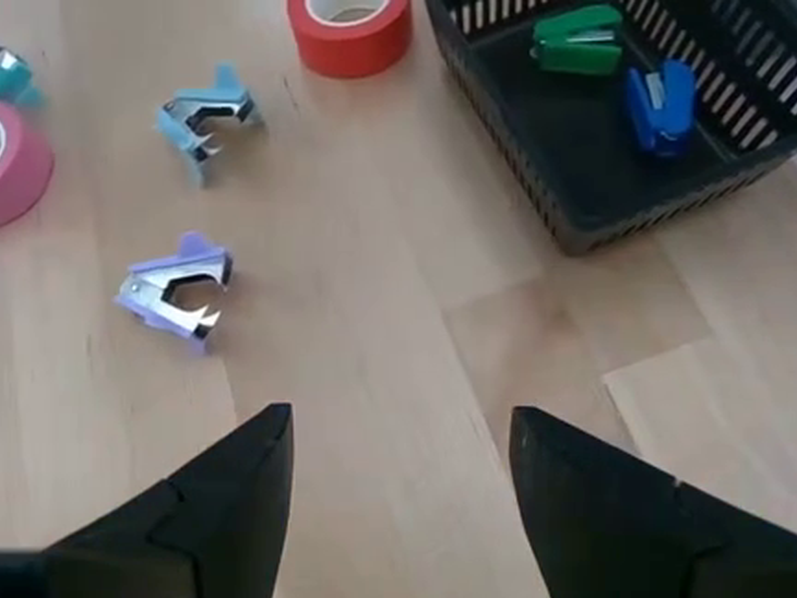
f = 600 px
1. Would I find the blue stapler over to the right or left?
right
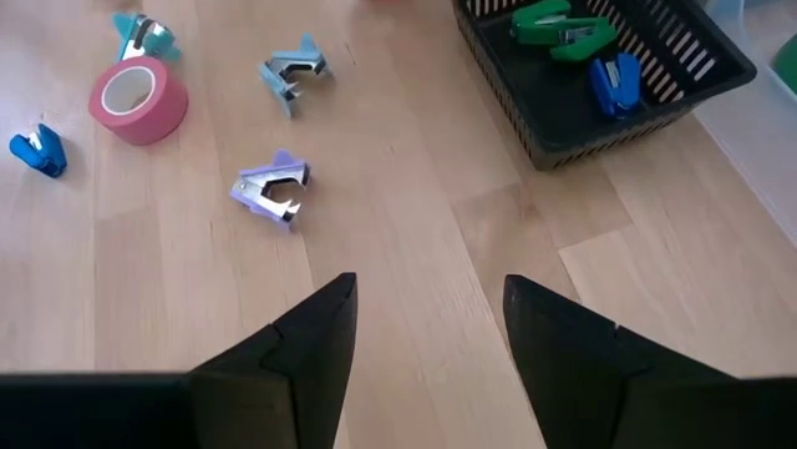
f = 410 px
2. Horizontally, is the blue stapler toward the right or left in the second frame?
left
